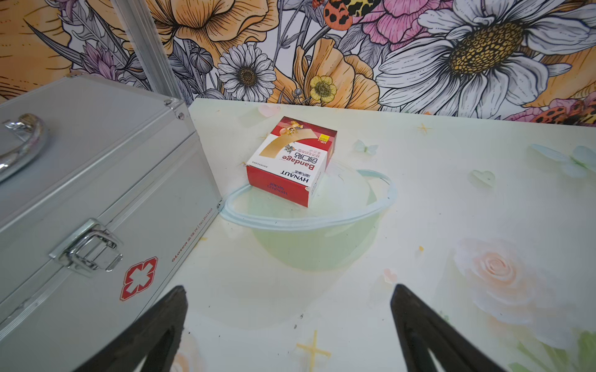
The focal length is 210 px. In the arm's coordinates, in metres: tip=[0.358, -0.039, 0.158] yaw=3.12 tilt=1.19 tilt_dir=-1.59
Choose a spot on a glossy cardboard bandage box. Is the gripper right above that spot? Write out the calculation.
Glossy cardboard bandage box: pixel (292, 161)
Spot straight below the gripper: (293, 340)
Offset right in the image ≈ 0.000 m
Offset up in the image ≈ 0.200 m
Image right, in the arm's axes = (cos(yaw), sin(yaw)) = (cos(3.12), sin(3.12)) = (-1.000, 0.022)
Image up, in the arm's axes = (-sin(yaw), cos(yaw)) = (-0.022, -1.000)
Move = offset right × image right + offset up × image up = 0.000 × (-1.000, 0.022) + 0.200 × (-0.022, -1.000) = (-0.004, -0.200) m
Target = tip + move = (0.358, -0.039) + (-0.004, -0.200) = (0.354, -0.239) m
Length of the move = √((-0.004)² + (-0.200)²) = 0.200 m
Lined up (within 0.02 m)? 0.200 ≥ 0.02, so no
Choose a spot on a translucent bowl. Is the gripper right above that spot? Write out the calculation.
Translucent bowl: pixel (388, 193)
Spot straight below the gripper: (293, 340)
Offset right in the image ≈ 0.152 m
Offset up in the image ≈ 0.179 m
Image right, in the arm's axes = (cos(yaw), sin(yaw)) = (cos(3.12), sin(3.12)) = (-1.000, 0.022)
Image up, in the arm's axes = (-sin(yaw), cos(yaw)) = (-0.022, -1.000)
Move = offset right × image right + offset up × image up = 0.152 × (-1.000, 0.022) + 0.179 × (-0.022, -1.000) = (-0.156, -0.176) m
Target = tip + move = (0.358, -0.039) + (-0.156, -0.176) = (0.202, -0.215) m
Length of the move = √((-0.156)² + (-0.176)²) = 0.235 m
Lined up (within 0.02 m)? 0.235 ≥ 0.02, so no
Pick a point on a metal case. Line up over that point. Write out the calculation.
Metal case: pixel (96, 177)
Spot straight below the gripper: (293, 340)
Offset right in the image ≈ -0.139 m
Offset up in the image ≈ 0.075 m
Image right, in the arm's axes = (cos(yaw), sin(yaw)) = (cos(3.12), sin(3.12)) = (-1.000, 0.022)
Image up, in the arm's axes = (-sin(yaw), cos(yaw)) = (-0.022, -1.000)
Move = offset right × image right + offset up × image up = -0.139 × (-1.000, 0.022) + 0.075 × (-0.022, -1.000) = (0.137, -0.078) m
Target = tip + move = (0.358, -0.039) + (0.137, -0.078) = (0.495, -0.117) m
Length of the move = √(0.137² + (-0.078)²) = 0.158 m
Lined up already (within 0.02 m)? 0.158 ≥ 0.02, so no
